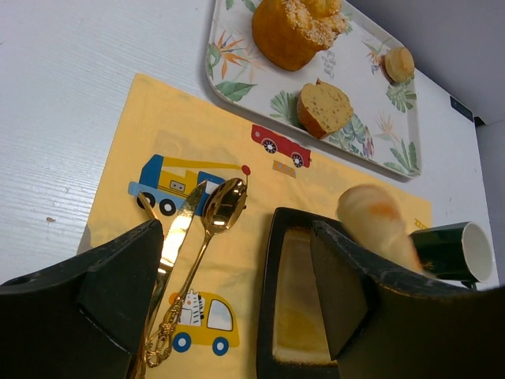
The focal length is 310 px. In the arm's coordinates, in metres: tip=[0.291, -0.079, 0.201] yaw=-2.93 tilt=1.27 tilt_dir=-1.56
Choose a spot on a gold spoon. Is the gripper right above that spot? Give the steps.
Gold spoon: pixel (225, 204)
Where the gripper would land: (137, 260)
Error right in the picture ≈ 0.078 m
Error up in the picture ≈ 0.062 m
Picture right, in the arm's axes = (cos(yaw), sin(yaw)) = (cos(-2.93), sin(-2.93)) = (-0.978, -0.210)
Picture up, in the arm's axes = (-sin(yaw), cos(yaw)) = (0.210, -0.978)
Move = error right * picture right + error up * picture up = 0.078 * (-0.978, -0.210) + 0.062 * (0.210, -0.978) = (-0.063, -0.077) m
Goal = tip + move = (0.291, -0.079) + (-0.063, -0.077) = (0.228, -0.156) m
Distance to move = sqrt((-0.063)^2 + (-0.077)^2) = 0.099 m
Lined up (within 0.02 m)? 0.099 >= 0.02, so no
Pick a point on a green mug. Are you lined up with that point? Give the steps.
Green mug: pixel (454, 252)
Where the gripper would land: (137, 260)
Error right in the picture ≈ 0.389 m
Error up in the picture ≈ 0.026 m
Picture right, in the arm's axes = (cos(yaw), sin(yaw)) = (cos(-2.93), sin(-2.93)) = (-0.978, -0.210)
Picture up, in the arm's axes = (-sin(yaw), cos(yaw)) = (0.210, -0.978)
Move = error right * picture right + error up * picture up = 0.389 * (-0.978, -0.210) + 0.026 * (0.210, -0.978) = (-0.375, -0.107) m
Goal = tip + move = (0.291, -0.079) + (-0.375, -0.107) = (-0.084, -0.186) m
Distance to move = sqrt((-0.375)^2 + (-0.107)^2) = 0.390 m
Lined up (within 0.02 m)? 0.390 >= 0.02, so no
